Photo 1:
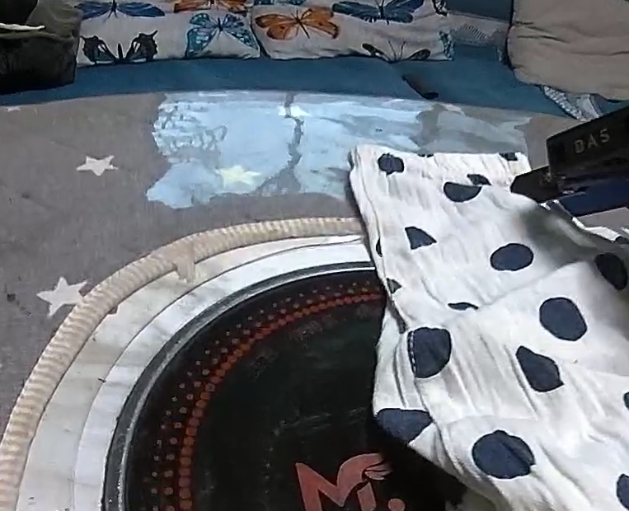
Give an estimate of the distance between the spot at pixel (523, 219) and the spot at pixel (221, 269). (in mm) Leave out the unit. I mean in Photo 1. 150
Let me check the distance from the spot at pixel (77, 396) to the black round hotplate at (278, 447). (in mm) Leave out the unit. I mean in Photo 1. 73
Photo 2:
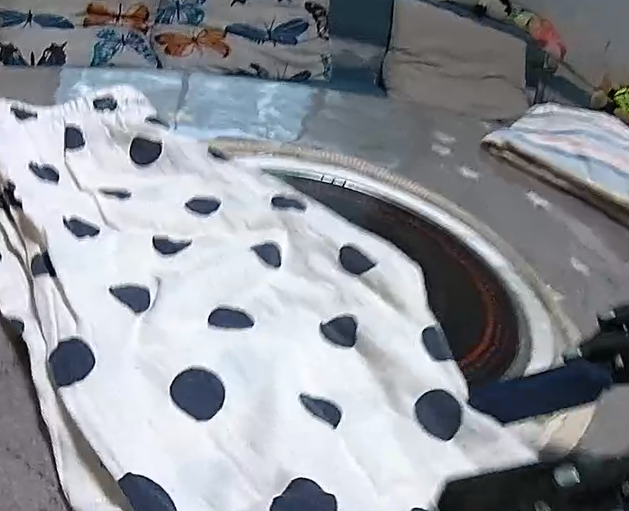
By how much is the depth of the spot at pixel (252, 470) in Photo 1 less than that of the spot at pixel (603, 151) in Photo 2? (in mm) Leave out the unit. 427
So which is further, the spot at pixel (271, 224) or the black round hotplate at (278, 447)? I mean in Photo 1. spot at pixel (271, 224)
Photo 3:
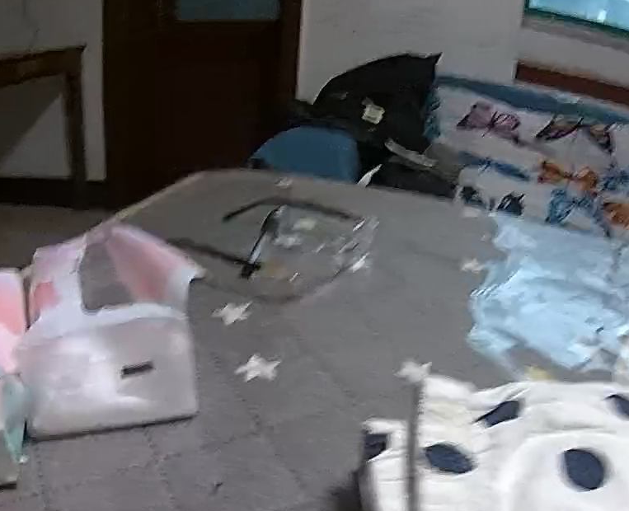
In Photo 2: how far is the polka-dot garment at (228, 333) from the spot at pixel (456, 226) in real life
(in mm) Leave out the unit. 246
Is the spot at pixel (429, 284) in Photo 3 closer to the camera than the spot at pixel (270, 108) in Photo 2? Yep.
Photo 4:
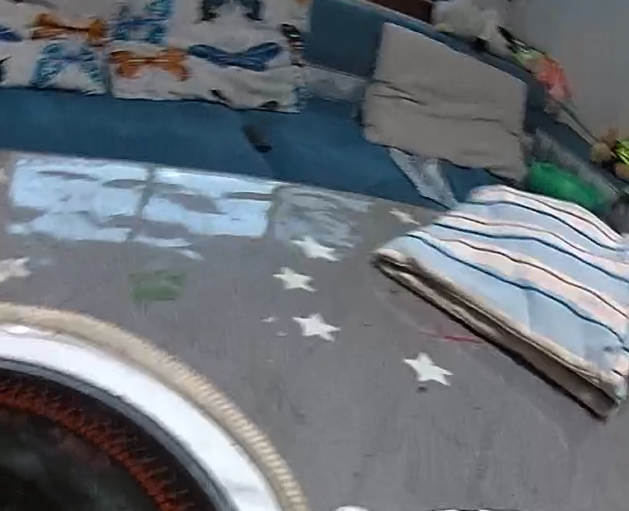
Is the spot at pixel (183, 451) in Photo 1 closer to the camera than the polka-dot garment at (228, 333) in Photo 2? Yep.
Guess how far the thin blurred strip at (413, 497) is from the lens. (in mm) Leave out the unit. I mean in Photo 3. 189
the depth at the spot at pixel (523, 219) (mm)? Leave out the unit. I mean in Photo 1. 300
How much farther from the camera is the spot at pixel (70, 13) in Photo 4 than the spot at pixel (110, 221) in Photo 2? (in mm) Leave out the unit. 1184
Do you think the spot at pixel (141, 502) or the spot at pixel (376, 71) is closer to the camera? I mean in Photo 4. spot at pixel (141, 502)
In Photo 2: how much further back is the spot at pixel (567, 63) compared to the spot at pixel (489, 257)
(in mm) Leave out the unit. 2041
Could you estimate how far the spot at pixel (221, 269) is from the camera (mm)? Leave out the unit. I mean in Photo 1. 267
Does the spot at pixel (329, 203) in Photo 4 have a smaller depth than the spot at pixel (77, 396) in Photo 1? Nope.
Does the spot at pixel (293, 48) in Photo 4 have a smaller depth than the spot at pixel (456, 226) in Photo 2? Nope.
